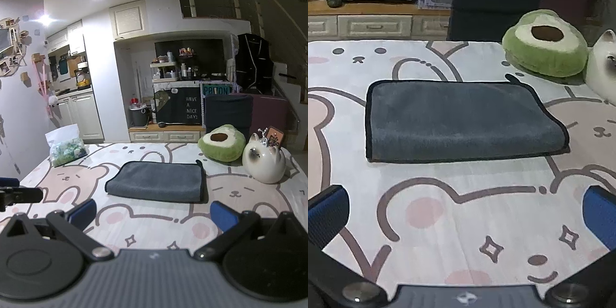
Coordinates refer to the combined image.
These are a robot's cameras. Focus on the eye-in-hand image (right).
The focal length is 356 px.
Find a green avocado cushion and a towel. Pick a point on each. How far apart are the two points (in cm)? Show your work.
Green avocado cushion: pixel (545, 45), depth ~ 66.4 cm
Towel: pixel (460, 120), depth ~ 54.1 cm
Difference across the image ~ 21.4 cm
Depth difference = 66.4 - 54.1 = 12.3 cm
Distance = sqrt(difference across the image**2 + depth difference**2) = sqrt(21.4**2 + 12.3**2) = 24.7 cm
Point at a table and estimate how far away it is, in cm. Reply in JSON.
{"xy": [419, 196], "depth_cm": 42.8}
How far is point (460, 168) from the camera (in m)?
0.477
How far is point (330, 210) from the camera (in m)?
0.119
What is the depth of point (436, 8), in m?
2.246
